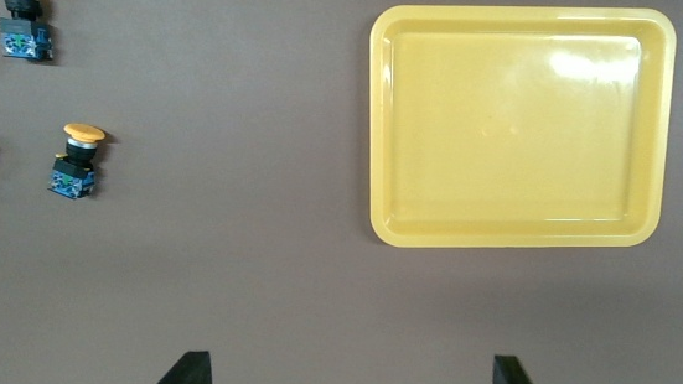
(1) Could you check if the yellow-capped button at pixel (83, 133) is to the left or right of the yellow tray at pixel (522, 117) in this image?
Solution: Left
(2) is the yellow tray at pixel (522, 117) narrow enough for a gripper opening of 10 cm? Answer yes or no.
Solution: No
